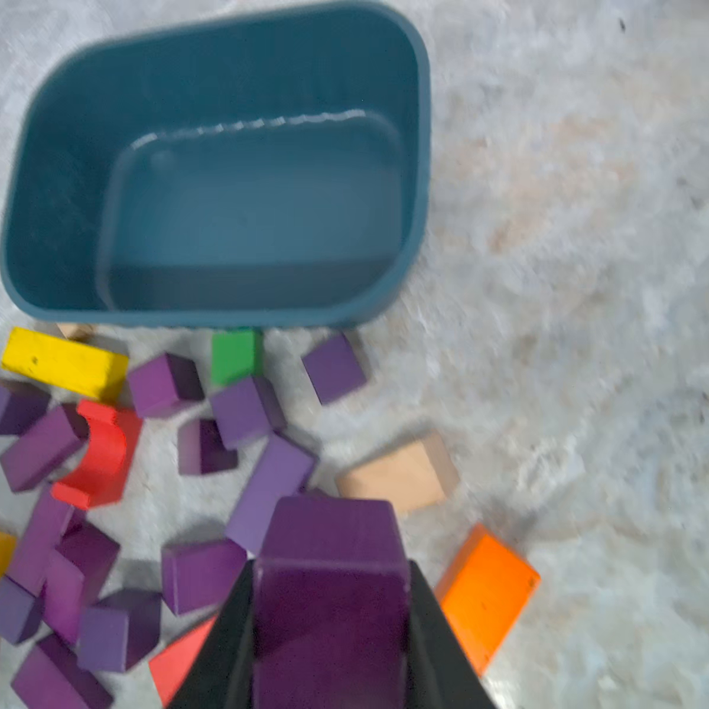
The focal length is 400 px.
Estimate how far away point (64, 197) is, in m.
0.25
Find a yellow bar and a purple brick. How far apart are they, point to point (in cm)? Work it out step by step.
Yellow bar: pixel (80, 367), depth: about 25.9 cm
Purple brick: pixel (284, 466), depth: about 21.5 cm
Difference in the image plane: about 14.7 cm
Depth difference = 25.9 - 21.5 = 4.4 cm
Straight-line distance = sqrt(difference in the image plane^2 + depth difference^2) = sqrt(14.7^2 + 4.4^2) = 15.3 cm
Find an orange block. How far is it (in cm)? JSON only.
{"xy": [489, 582], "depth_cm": 18.5}
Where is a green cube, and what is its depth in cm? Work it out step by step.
Location: (237, 348)
Edges: (212, 358), (262, 358)
Apparent span = 262 - 212 = 50 px
True span: about 3.0 cm
Distance = focal length * true span / apparent span = 400 * 3.0 / 50 = 24.0 cm
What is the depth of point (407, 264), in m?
0.17
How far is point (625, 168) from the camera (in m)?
0.23
